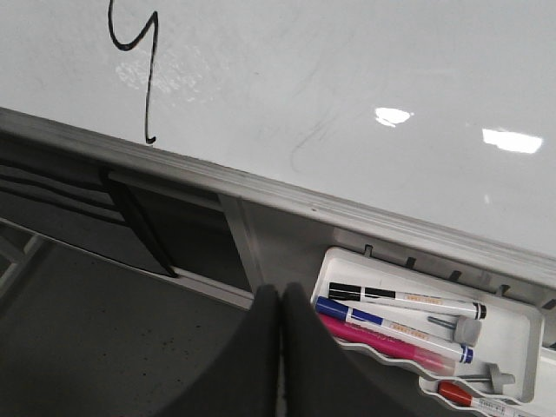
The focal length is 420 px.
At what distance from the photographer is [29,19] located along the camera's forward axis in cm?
33.5

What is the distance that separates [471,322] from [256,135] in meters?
0.255

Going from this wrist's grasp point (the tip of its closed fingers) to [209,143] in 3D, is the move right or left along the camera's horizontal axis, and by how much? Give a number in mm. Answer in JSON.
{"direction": "left", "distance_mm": 53}

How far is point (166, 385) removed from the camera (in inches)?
40.75

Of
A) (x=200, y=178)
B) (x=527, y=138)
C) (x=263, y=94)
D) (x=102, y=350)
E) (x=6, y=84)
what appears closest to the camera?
(x=527, y=138)

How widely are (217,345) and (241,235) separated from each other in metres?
0.702

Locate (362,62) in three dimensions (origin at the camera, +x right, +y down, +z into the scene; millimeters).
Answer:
(50, -83, 261)

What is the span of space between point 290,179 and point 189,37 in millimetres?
120

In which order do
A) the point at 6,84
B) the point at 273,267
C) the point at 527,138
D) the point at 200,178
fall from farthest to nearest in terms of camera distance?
the point at 273,267 → the point at 6,84 → the point at 200,178 → the point at 527,138

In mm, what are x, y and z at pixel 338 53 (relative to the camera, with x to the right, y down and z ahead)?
(35, -91, 265)

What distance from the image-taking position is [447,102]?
25.0 centimetres

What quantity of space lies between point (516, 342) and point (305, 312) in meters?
0.366

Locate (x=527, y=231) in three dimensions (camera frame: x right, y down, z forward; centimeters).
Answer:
(14.6, 1.9, 25.4)

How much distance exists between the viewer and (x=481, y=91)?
24.3 centimetres

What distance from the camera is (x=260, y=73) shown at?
28.5cm

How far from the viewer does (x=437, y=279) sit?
1.313 ft

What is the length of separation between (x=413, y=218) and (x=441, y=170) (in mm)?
35

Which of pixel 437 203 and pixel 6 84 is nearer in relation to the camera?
pixel 437 203

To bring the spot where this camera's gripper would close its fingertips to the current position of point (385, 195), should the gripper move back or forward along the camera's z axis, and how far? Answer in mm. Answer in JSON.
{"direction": "forward", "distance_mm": 160}

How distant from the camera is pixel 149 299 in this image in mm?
1164

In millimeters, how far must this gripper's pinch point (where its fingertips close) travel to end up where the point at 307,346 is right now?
34

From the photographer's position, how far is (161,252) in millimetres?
636

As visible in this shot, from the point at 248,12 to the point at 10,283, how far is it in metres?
1.192

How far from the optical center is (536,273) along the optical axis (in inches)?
10.07

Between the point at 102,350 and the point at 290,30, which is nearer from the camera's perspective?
the point at 290,30

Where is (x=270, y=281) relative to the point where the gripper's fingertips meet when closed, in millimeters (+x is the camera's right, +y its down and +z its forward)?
(-15, 79, 454)

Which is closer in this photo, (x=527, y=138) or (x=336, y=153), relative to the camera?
(x=527, y=138)
